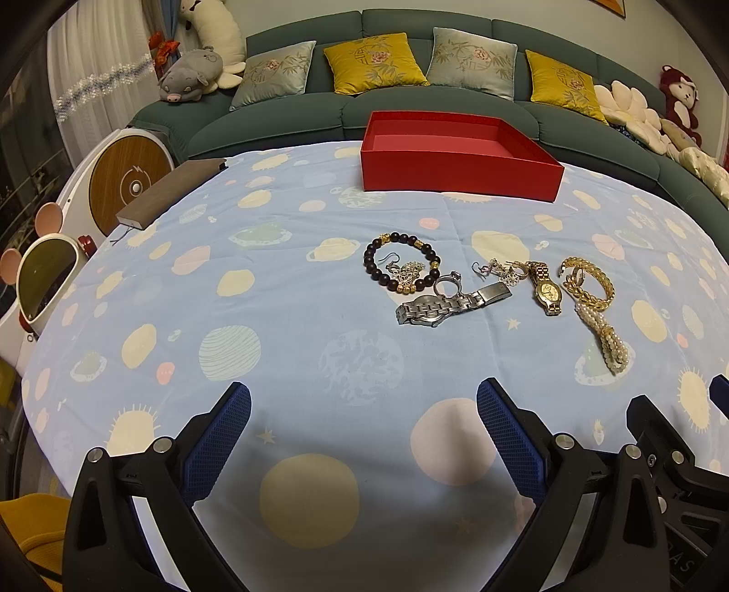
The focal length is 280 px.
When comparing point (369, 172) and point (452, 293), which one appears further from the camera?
point (369, 172)

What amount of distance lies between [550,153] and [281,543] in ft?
3.826

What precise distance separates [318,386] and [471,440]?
90mm

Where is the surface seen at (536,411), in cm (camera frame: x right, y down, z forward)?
(9.7, 6.0, 13.2)

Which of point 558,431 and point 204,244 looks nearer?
point 558,431

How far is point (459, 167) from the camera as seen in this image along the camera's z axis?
26.5 cm

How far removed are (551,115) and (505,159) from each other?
92.7cm

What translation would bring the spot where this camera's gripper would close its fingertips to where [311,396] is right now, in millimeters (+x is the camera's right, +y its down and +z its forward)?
(-31, 16, 23)

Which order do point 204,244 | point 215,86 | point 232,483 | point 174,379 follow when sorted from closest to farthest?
point 232,483
point 174,379
point 204,244
point 215,86

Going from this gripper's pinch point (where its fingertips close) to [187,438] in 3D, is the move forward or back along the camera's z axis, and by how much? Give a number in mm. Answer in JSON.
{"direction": "back", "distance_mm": 62}

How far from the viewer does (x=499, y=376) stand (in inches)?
5.92

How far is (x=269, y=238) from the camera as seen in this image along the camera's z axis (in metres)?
0.257

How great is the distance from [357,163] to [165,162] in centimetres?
106.3

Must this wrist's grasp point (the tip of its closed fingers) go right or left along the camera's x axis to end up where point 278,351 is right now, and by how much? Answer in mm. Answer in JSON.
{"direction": "left", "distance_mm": 56}

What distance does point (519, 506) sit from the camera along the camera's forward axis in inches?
3.92

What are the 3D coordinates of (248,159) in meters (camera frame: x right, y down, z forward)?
(-0.219, -0.276, 0.445)

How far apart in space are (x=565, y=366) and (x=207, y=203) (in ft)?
1.450

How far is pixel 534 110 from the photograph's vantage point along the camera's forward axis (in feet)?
2.501

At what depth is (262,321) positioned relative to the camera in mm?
192

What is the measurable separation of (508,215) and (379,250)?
5.79 inches

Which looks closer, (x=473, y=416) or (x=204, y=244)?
(x=473, y=416)

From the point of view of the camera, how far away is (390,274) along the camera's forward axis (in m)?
0.214

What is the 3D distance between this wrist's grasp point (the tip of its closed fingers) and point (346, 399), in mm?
28

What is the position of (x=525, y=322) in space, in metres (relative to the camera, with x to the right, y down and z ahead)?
(0.109, 0.011, 0.173)

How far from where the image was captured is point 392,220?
0.850 feet

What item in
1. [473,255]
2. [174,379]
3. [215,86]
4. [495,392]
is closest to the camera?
[495,392]

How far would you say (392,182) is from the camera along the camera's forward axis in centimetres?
28.9
